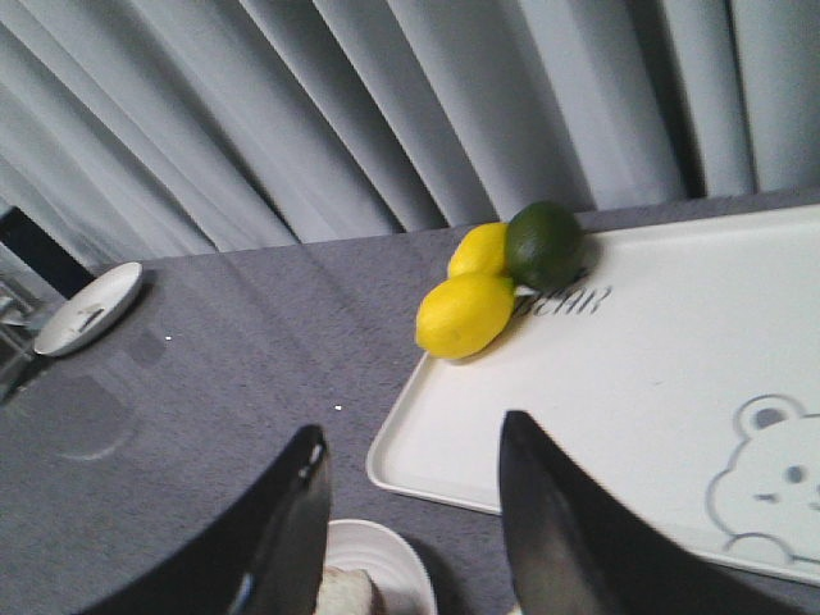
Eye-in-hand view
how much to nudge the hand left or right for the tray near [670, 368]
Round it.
right: 7 inches
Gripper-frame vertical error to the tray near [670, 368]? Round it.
down: 5 inches
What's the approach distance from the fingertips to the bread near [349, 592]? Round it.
about 7 inches
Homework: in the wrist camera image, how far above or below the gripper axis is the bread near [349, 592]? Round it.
down: 8 inches
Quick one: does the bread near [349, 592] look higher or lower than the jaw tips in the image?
lower
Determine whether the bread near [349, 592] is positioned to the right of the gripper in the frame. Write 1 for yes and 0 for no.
0
